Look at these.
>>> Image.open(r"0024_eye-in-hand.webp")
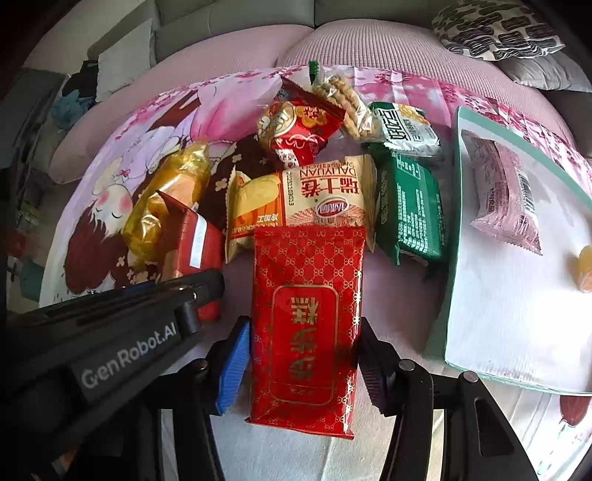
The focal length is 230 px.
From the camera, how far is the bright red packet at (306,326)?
10.1 centimetres.
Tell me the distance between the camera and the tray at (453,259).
10.5 centimetres.
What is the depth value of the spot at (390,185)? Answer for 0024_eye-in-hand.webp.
11.9 centimetres.
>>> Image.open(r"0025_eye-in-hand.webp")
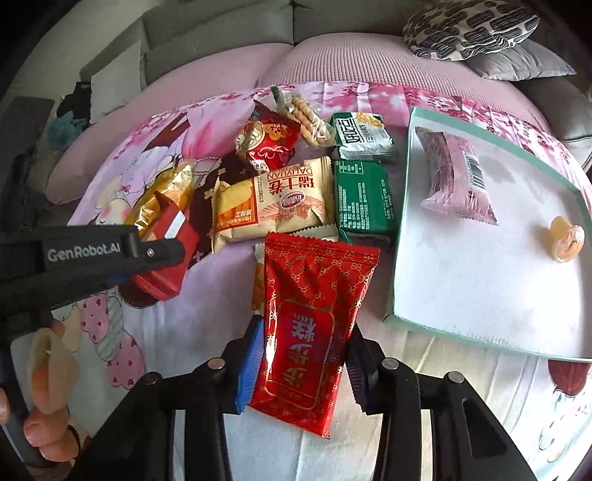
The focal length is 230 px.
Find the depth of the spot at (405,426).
4.6 centimetres.
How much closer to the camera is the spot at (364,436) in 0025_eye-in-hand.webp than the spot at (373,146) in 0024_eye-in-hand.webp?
2.8 centimetres.
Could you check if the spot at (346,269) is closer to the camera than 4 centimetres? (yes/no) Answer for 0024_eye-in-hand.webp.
No.
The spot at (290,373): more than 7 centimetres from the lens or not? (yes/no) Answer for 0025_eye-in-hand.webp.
Yes.
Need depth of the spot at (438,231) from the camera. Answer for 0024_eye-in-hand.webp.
11.3 centimetres.
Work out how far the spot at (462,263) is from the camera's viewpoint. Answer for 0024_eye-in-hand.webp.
12.6 centimetres.
